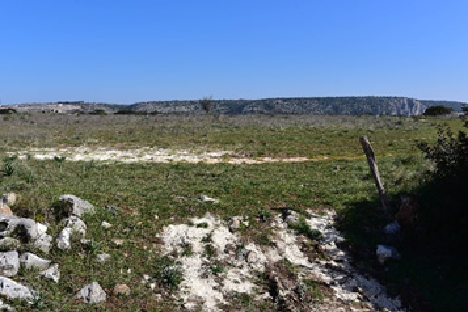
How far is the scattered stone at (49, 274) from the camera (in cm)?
494.3
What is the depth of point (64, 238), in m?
5.586
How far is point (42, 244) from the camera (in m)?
5.430
